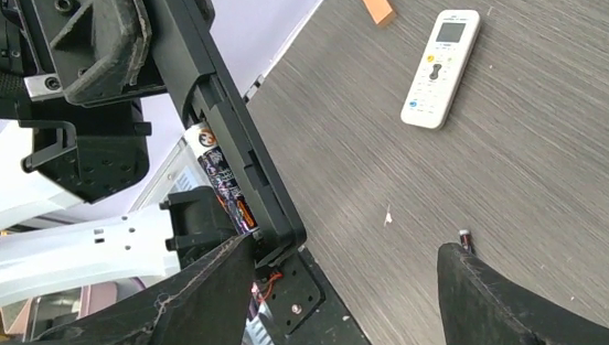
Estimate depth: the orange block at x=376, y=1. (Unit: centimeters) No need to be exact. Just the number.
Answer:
59
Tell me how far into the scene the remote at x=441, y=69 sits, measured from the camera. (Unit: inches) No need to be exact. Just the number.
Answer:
19
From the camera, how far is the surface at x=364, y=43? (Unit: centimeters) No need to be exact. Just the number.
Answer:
61
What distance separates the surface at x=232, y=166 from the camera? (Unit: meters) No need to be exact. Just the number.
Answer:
0.14
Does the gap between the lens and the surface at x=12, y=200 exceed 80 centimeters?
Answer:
No
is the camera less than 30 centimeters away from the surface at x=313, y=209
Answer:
No
